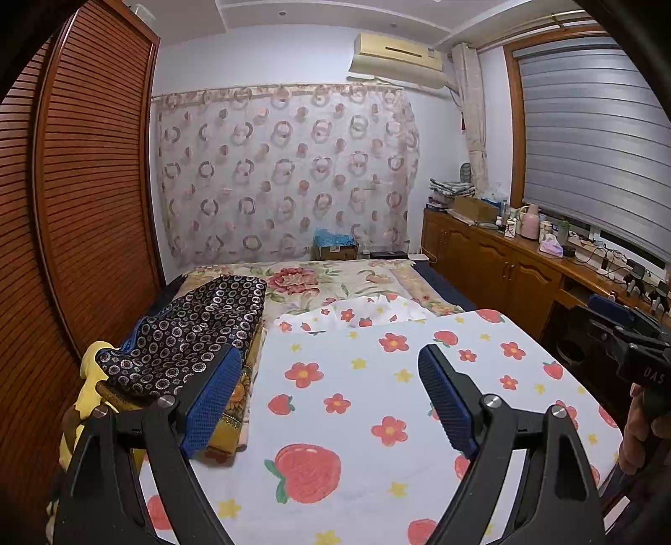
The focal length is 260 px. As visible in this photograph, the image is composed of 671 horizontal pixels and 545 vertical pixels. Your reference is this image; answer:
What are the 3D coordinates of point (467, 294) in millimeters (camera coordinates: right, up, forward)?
(1056, -98, 1791)

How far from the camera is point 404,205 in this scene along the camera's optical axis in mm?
2204

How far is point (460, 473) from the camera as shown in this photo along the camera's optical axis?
0.681 ft

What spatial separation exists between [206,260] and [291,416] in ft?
6.979

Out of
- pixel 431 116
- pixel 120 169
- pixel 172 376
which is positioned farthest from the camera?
pixel 431 116

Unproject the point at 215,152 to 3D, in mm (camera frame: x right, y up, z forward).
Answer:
(-930, 1056, 1794)

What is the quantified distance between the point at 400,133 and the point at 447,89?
2.569ft

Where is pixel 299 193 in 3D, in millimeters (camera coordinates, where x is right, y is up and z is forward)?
(-245, 727, 2051)

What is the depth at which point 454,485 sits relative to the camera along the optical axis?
19.6 cm

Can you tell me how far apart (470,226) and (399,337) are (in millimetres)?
1599

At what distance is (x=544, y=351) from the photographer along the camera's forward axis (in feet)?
1.243

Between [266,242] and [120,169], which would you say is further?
[266,242]

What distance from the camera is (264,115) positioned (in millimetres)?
1744

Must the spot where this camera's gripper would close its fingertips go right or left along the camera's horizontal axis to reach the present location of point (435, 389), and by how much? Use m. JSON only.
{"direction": "right", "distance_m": 0.042}

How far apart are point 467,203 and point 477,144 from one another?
64.9 cm

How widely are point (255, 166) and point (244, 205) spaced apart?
34.1 cm

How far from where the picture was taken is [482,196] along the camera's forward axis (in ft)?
6.100

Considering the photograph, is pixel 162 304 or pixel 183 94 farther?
pixel 183 94

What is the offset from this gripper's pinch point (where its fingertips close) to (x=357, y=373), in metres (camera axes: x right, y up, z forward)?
(0.042, -0.105, 0.248)

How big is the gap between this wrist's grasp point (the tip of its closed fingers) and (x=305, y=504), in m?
0.204

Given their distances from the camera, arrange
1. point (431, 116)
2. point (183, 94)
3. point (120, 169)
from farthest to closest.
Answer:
1. point (431, 116)
2. point (183, 94)
3. point (120, 169)

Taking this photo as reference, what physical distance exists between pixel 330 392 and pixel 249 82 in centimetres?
229.6

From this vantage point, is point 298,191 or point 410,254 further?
point 410,254

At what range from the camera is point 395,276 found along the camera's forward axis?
1.392 metres

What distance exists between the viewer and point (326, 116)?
1.826 m

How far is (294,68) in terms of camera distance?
160.5 cm

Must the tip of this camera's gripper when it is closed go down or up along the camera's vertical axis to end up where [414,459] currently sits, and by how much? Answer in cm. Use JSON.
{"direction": "down", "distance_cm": 17.1}
